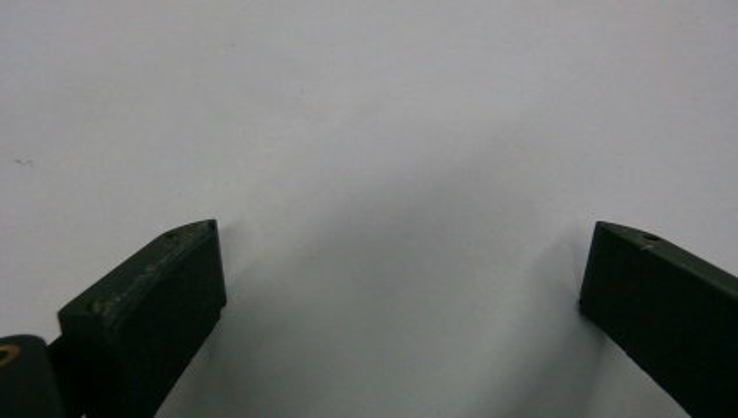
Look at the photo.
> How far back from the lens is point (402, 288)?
Maybe 99 millimetres.
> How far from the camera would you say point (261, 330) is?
I'd say 95 millimetres.
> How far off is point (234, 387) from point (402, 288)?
It's about 47 millimetres.
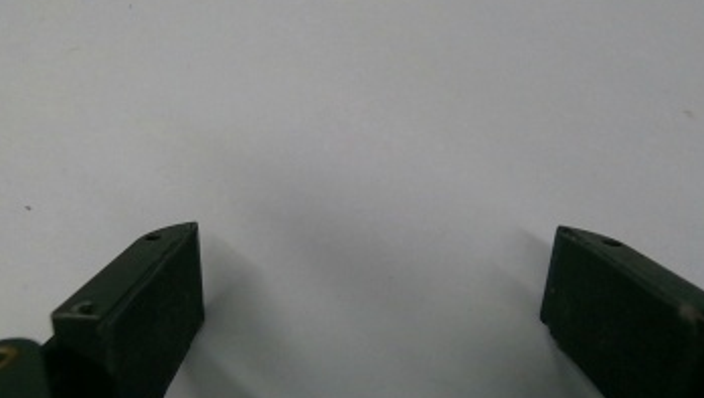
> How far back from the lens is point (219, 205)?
Maybe 113 millimetres.
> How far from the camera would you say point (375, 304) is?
I'd say 101 millimetres.
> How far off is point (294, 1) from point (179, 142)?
It's about 70 millimetres.
